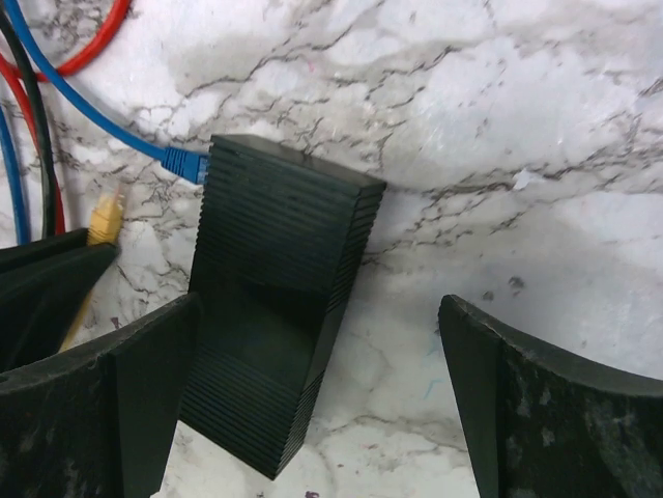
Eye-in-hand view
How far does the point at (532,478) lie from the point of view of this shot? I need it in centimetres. 8 cm
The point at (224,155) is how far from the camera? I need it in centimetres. 16 cm
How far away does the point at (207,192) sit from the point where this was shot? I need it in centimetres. 16 cm
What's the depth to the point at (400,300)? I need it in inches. 7 in
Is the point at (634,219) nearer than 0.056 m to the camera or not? No
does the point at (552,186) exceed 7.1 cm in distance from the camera Yes
